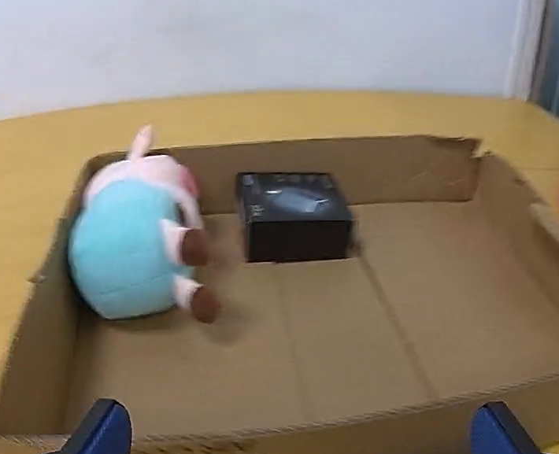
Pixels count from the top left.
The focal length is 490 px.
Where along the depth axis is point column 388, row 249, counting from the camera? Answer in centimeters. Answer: 46.8 centimeters
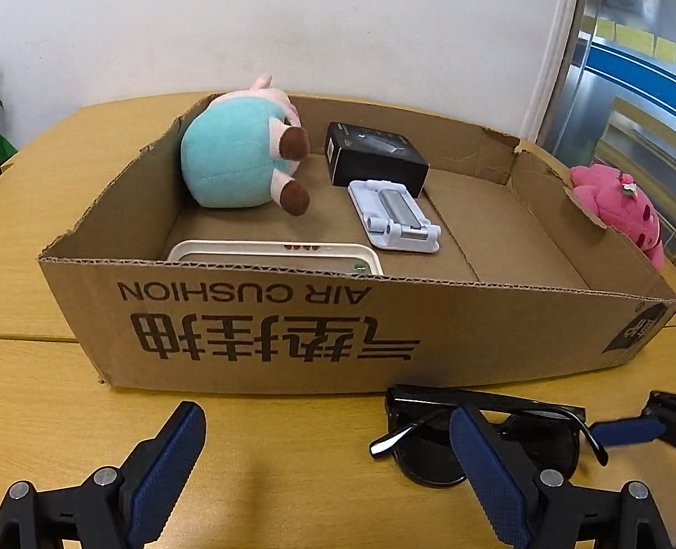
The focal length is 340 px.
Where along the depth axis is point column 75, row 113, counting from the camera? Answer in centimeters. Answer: 61.1 centimeters
